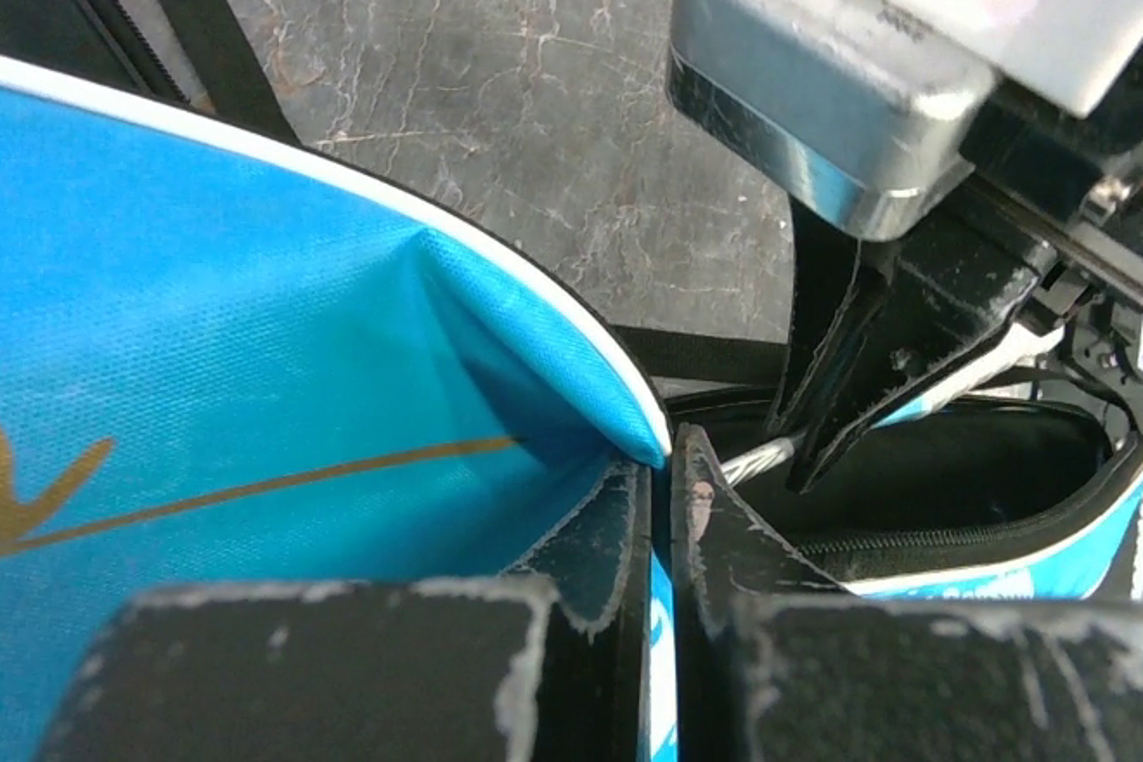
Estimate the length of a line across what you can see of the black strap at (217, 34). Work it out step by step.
Actual size ≈ 1.8 cm
Opposite edges: (185, 51), (238, 24)
Apparent size = √((238 − 185)² + (51 − 24)²) = 59 px
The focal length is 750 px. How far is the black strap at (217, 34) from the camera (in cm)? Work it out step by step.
Distance = focal length × actual size / apparent size = 750 × 1.8 / 59 = 22.9 cm
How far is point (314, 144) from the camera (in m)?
0.24
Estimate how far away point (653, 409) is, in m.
0.12
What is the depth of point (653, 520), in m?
0.10
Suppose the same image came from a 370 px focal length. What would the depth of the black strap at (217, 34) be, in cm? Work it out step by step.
Distance = focal length × actual size / apparent size = 370 × 1.8 / 59 = 11.3 cm
